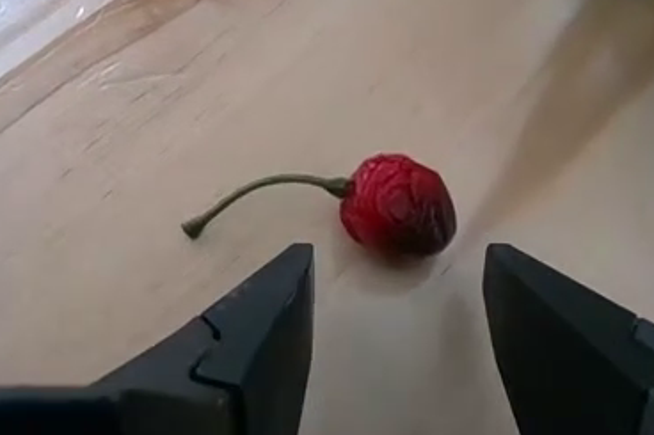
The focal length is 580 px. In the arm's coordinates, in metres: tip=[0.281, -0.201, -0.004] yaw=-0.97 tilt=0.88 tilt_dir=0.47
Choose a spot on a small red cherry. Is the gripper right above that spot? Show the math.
Small red cherry: at (397, 205)
Going straight down, the gripper lands at: (397, 292)
Gap right in the image ~ -0.002 m
Gap up in the image ~ 0.013 m
Image right, in the arm's axes = (cos(yaw), sin(yaw)) = (cos(-0.97), sin(-0.97)) = (0.565, -0.825)
Image up, in the arm's axes = (-sin(yaw), cos(yaw)) = (0.825, 0.565)
Move = gap right * image right + gap up * image up = -0.002 * (0.565, -0.825) + 0.013 * (0.825, 0.565) = (0.010, 0.009) m
Target = tip + move = (0.281, -0.201) + (0.010, 0.009) = (0.291, -0.192) m
Length of the move = sqrt(0.010**2 + 0.009**2) = 0.013 m
Lined up (within 0.02 m)? 0.013 < 0.02, so yes
